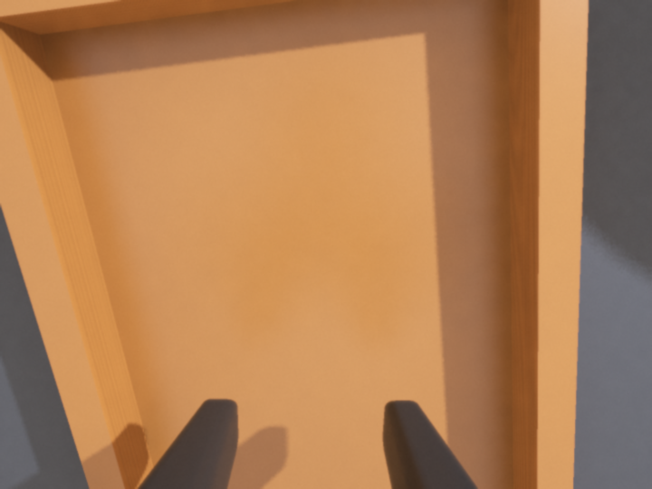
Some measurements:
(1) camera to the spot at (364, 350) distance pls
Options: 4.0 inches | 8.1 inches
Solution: 4.0 inches
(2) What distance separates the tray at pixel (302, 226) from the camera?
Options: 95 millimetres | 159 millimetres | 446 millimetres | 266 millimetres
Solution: 95 millimetres
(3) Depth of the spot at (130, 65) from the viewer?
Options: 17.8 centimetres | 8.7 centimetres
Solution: 8.7 centimetres
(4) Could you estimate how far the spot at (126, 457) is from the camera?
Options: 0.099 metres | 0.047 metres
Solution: 0.099 metres
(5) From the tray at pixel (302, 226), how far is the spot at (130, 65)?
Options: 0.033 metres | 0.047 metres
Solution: 0.047 metres
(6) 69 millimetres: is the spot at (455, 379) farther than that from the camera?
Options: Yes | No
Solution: Yes
